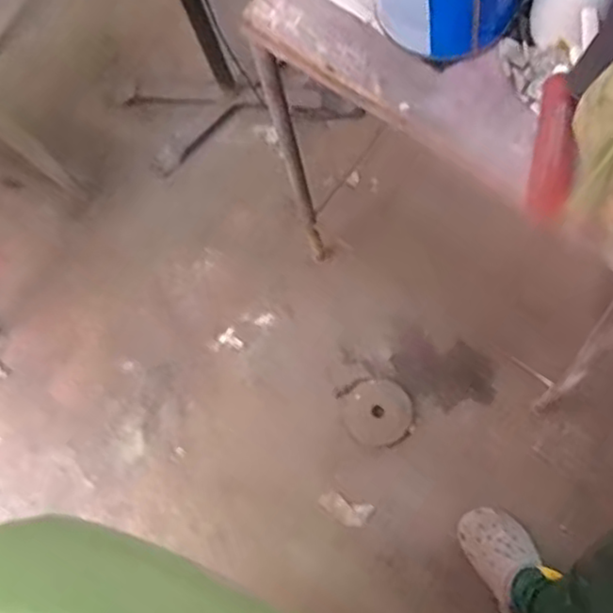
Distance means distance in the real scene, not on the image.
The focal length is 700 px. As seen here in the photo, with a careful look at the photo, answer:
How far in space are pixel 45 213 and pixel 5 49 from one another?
483mm

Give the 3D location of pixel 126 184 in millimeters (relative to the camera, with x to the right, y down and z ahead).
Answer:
(-418, -288, 1759)

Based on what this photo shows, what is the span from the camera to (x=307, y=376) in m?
1.481

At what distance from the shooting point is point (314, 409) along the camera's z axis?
144.9cm

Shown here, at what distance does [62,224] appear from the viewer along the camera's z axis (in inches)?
65.19

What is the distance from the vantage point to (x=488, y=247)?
1.443 m

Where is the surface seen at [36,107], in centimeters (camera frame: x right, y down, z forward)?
(-64.8, -48.2, 184.4)

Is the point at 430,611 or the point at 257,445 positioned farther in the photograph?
the point at 257,445

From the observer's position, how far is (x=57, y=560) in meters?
0.697

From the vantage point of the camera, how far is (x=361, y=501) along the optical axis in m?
1.377

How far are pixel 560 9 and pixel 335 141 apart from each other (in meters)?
0.960

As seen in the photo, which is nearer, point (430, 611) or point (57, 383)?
point (430, 611)

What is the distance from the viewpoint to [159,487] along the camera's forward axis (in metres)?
1.445

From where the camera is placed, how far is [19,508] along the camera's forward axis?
4.705ft

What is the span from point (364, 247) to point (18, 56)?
39.07 inches

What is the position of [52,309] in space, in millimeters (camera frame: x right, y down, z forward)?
(-530, 11, 1572)

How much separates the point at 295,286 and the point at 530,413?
1.872 feet

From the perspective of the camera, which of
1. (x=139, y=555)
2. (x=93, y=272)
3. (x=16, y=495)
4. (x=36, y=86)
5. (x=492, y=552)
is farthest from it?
(x=36, y=86)

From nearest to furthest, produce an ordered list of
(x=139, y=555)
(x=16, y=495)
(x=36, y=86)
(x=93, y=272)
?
(x=139, y=555) → (x=16, y=495) → (x=93, y=272) → (x=36, y=86)

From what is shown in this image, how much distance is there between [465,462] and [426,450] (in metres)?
0.085

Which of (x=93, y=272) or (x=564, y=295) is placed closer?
(x=564, y=295)

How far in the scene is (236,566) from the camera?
52.32 inches

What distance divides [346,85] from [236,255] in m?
0.767
